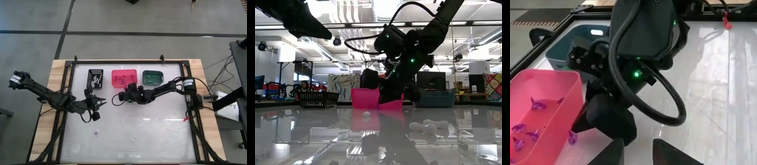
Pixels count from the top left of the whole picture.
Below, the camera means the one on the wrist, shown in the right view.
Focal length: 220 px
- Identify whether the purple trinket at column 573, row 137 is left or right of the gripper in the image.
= left
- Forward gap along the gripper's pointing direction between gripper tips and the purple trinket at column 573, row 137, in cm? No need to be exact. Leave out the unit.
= 22
